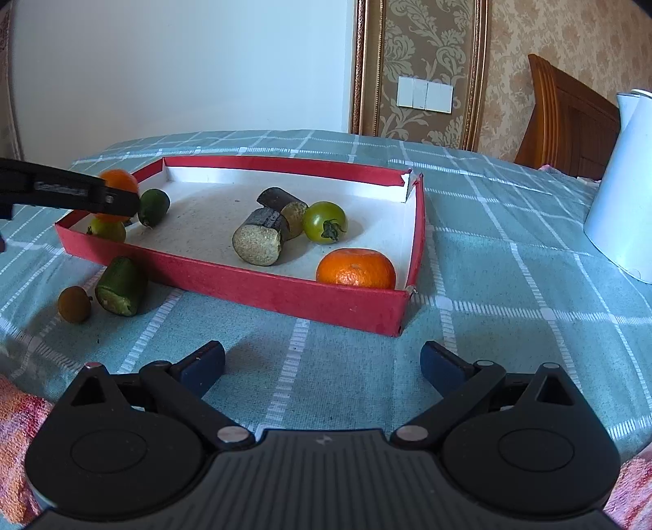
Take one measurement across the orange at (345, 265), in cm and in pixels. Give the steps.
Physical size ≈ 4.3 cm
Opposite edges: (319, 263), (394, 270)
Apparent size = sqrt((394 - 319)^2 + (270 - 263)^2) = 75 px
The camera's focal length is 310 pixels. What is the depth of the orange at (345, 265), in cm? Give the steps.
Distance = focal length * physical size / apparent size = 310 * 4.3 / 75 = 17.8 cm
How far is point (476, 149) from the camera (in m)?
0.873
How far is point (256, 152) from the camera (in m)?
0.451
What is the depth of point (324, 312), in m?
0.168
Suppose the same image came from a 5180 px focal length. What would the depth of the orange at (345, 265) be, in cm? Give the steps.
Distance = focal length * physical size / apparent size = 5180 * 4.3 / 75 = 297.0 cm
